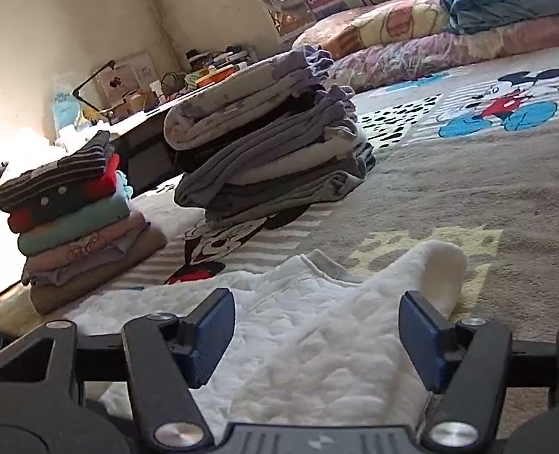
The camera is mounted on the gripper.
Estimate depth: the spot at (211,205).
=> approx. 68.4 cm
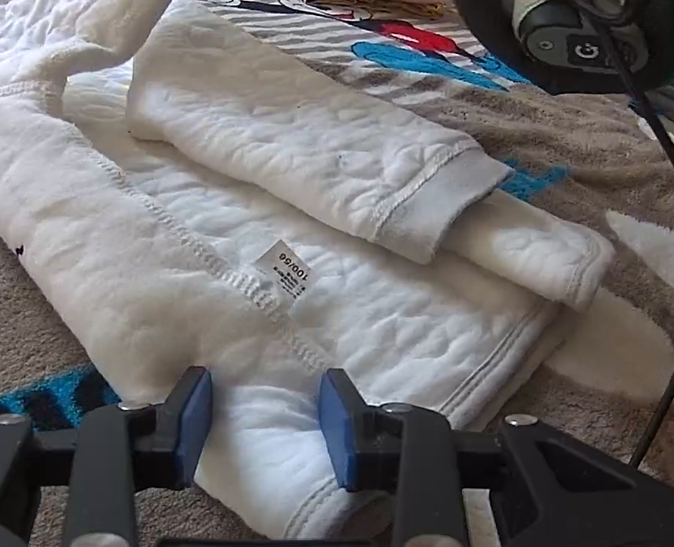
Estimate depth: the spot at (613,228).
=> approx. 30.0 cm
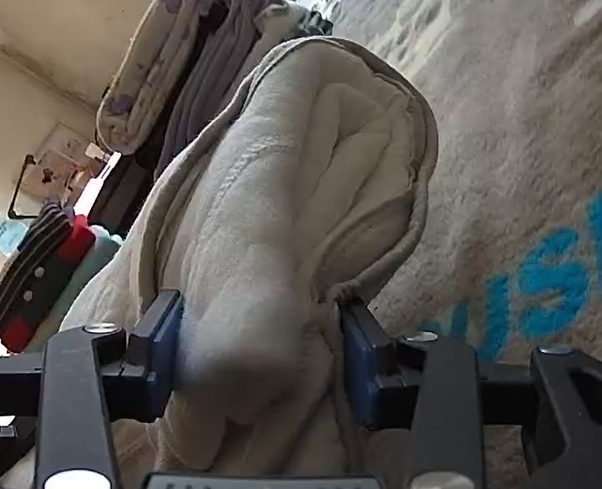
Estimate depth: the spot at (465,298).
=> approx. 18.5 cm
